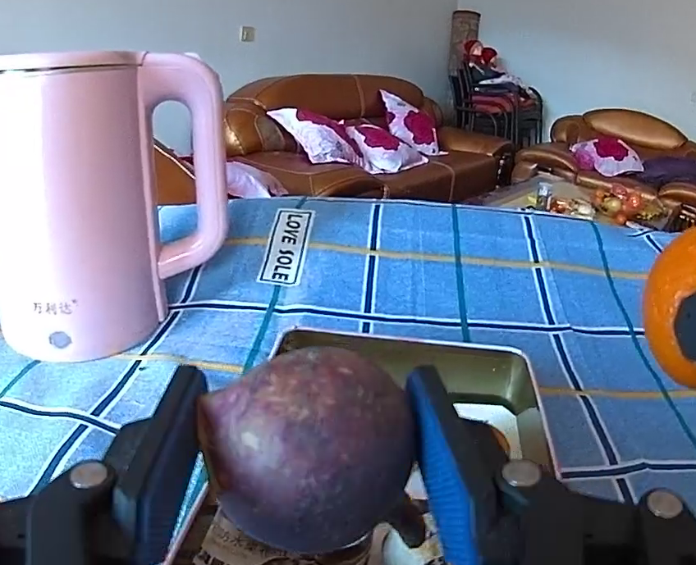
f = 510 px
Measured from the camera, the farther of the blue checked tablecloth at (x=452, y=281) and the pink electric kettle at (x=91, y=207) is the blue checked tablecloth.
Relative to the camera, the spot at pixel (x=620, y=64) is deeper than the dark purple round fruit at (x=309, y=449) by 335.1 centimetres.
The range from the camera to the spot at pixel (x=675, y=278) is 11.3 centimetres.
